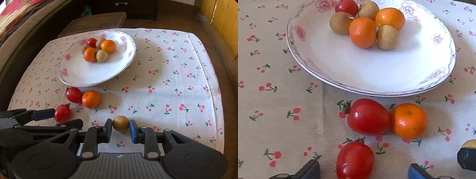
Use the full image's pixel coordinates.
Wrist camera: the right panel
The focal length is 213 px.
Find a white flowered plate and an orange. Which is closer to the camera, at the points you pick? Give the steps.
White flowered plate: at (366, 68), depth ≈ 21.8 cm
Orange: at (409, 120), depth ≈ 17.5 cm
Compare the depths: 17.5 < 21.8
Closer to the camera: orange
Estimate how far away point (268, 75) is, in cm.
20.4
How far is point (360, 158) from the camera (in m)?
0.152
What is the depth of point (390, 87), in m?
0.206
